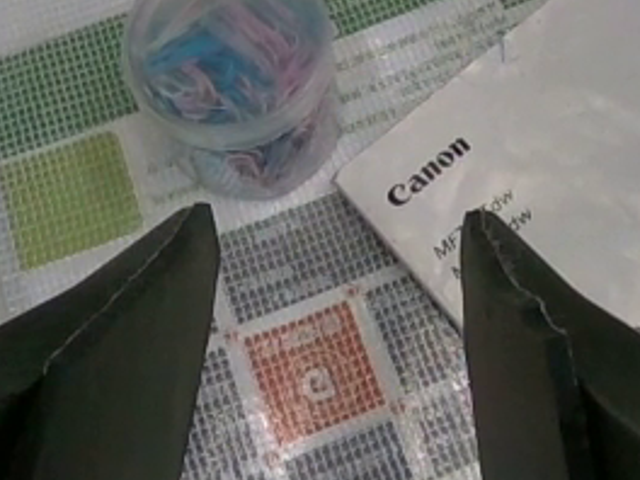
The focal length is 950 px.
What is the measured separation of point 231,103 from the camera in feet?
0.853

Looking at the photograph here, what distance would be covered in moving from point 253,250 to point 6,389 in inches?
8.54

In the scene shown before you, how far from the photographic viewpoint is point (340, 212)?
29.9 cm

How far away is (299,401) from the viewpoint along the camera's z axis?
0.931ft

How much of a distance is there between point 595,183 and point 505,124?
0.032 m

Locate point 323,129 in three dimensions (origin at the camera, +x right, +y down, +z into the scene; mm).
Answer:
(1, -34, 286)

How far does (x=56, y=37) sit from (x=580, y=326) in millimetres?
273

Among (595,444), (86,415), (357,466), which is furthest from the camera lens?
(357,466)

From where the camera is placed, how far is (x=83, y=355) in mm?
91

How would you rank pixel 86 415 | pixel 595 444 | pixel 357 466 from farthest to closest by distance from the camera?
1. pixel 357 466
2. pixel 86 415
3. pixel 595 444

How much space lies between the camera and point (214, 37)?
10.38 inches

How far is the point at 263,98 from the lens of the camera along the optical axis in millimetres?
259

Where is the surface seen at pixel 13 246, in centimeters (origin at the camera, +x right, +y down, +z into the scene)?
(-9.7, 0.1, 30.9)

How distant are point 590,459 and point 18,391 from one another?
0.150ft

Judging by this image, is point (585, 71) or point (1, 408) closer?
point (1, 408)

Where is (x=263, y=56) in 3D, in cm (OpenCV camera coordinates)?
(-1.6, -5.1, 26.1)

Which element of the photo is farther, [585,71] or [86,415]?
[585,71]

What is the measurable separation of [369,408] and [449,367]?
2.6cm

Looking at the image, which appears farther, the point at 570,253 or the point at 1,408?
the point at 570,253

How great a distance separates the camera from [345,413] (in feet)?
0.923

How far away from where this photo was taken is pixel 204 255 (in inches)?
5.74

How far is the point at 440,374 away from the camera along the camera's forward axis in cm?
28.1

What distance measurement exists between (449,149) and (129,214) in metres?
0.103
